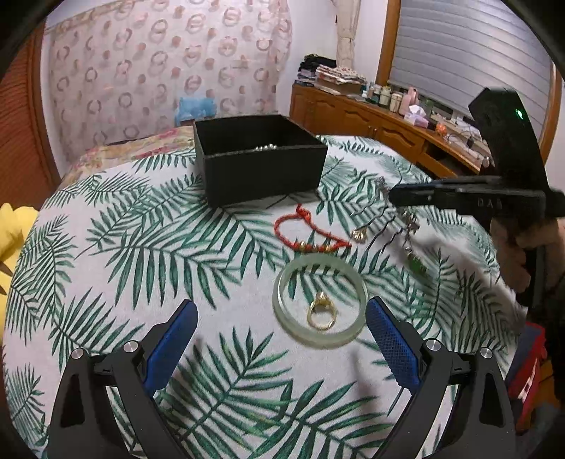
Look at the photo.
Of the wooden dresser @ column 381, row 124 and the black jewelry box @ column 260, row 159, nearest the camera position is the black jewelry box.
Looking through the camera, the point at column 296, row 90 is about 181.4 centimeters away.
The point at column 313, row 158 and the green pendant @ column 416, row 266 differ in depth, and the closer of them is the green pendant @ column 416, row 266.
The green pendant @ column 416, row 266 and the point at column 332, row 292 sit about 9.9 centimeters from each other.
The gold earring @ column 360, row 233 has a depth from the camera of 20.5 centimeters.
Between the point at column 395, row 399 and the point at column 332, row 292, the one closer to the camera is the point at column 395, row 399.
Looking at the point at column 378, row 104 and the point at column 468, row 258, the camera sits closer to the point at column 468, row 258.
